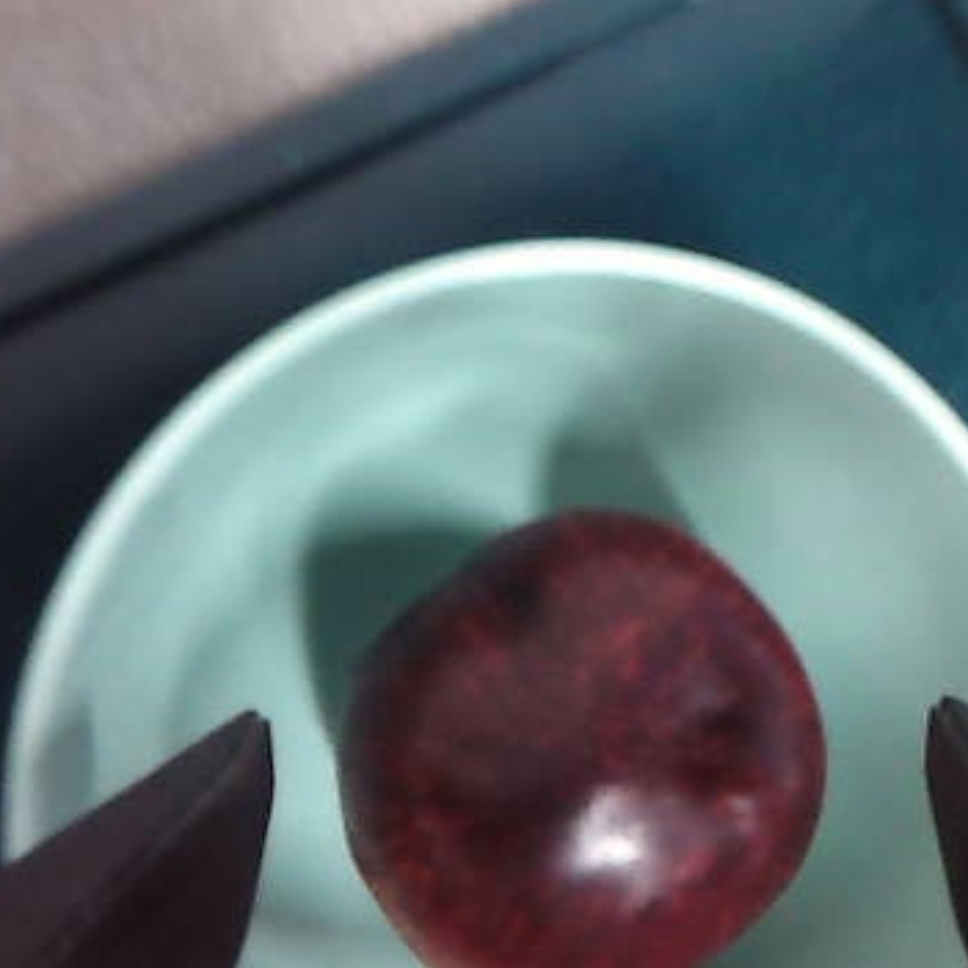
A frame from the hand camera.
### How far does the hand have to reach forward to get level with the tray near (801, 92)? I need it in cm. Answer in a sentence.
The approach depth from the fingertips to the tray near (801, 92) is about 12.9 cm.

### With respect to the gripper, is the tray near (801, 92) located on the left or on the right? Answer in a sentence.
With respect to the fingers, the tray near (801, 92) is located on the right.

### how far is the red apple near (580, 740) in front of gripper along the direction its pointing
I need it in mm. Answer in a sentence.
The forward distance from the fingertips along the gripper's axis to the red apple near (580, 740) is 13 mm.

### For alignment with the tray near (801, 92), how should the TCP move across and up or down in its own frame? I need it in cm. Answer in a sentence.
The in-plane displacement from the gripper axis to the tray near (801, 92) amounts to 3.4 cm to the right and 5.1 cm up.

